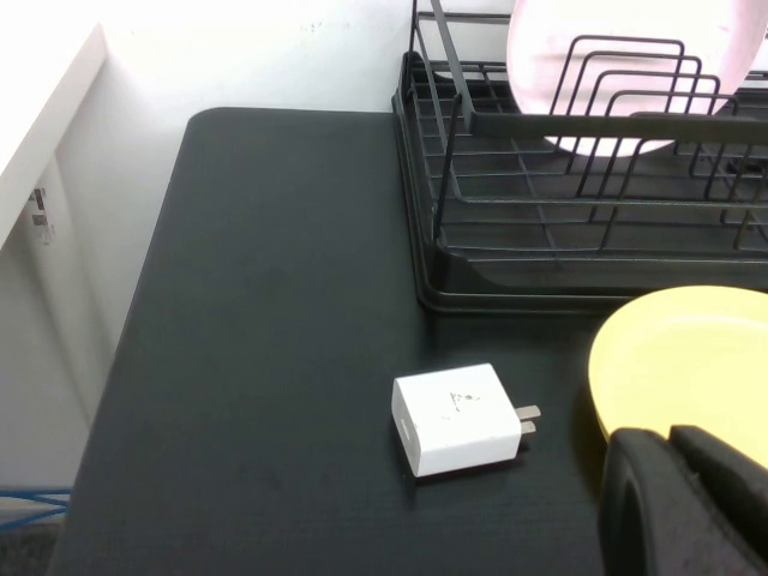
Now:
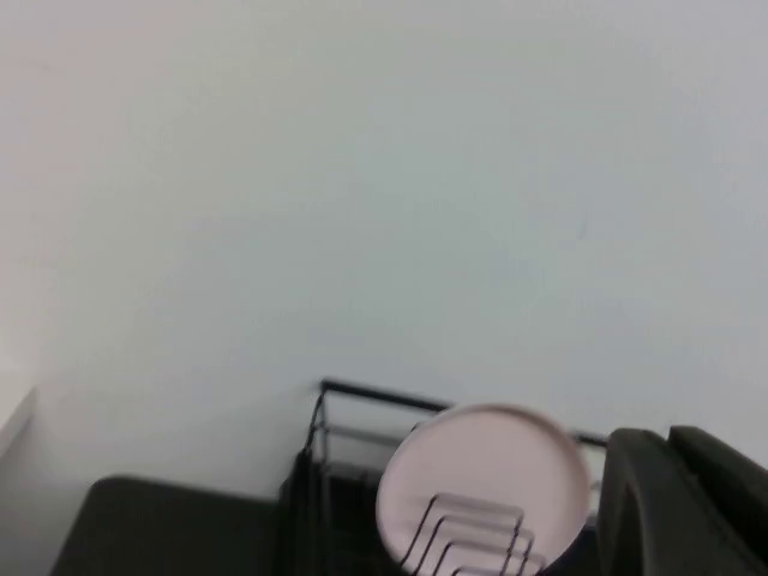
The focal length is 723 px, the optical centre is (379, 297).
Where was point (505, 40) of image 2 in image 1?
out of view
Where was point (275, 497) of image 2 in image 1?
[388, 110]
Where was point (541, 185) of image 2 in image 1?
out of view
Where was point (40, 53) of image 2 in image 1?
out of view
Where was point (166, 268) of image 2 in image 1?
out of view
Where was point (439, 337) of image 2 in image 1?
out of view
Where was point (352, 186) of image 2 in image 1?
out of view
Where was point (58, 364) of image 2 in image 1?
out of view
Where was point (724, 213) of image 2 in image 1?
out of view
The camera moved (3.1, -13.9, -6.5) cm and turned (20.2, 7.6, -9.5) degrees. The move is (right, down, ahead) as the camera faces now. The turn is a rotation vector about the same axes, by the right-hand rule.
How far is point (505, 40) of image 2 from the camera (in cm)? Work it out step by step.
Same point in image 1: out of view, so can't triangulate
Depth by eye ≈ 55.7 cm
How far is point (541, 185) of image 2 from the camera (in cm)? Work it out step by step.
Same point in image 1: out of view, so can't triangulate
Depth by eye ≈ 60.6 cm
